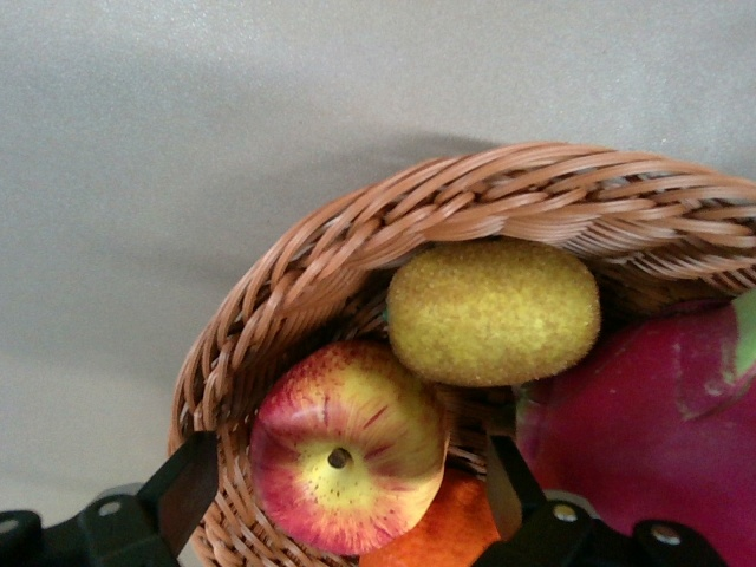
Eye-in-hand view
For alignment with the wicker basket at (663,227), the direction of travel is right.
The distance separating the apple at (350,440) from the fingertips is 25mm.
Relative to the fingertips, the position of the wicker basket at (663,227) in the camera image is higher.
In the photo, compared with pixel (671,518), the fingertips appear higher.
